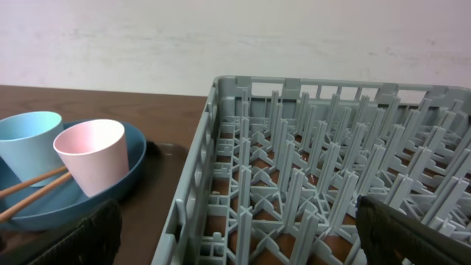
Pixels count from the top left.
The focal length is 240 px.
(1) Need to know: does aligning with the blue plate @ (x=59, y=213) require a leftward move of the jaws?
[1] Yes
[2] No
Solution: 1
(2) Need to know: does aligning with the pink cup @ (x=90, y=143) require a leftward move of the jaws?
[1] No
[2] Yes
Solution: 2
(3) How far forward until the jaws are level with the blue plate @ (x=59, y=213)?
[1] 2.9 inches
[2] 4.3 inches
Solution: 2
